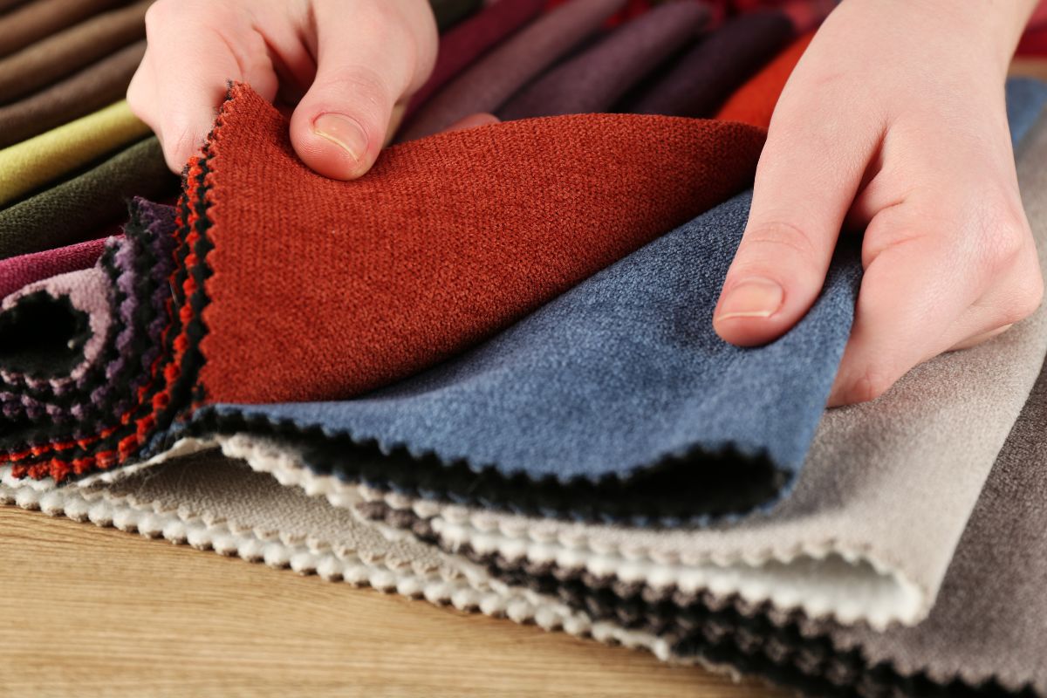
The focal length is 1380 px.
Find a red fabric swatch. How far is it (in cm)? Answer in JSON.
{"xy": [429, 236], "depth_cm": 29.5}
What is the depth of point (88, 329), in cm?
27.6
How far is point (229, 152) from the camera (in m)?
0.30
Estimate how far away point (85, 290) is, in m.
0.28
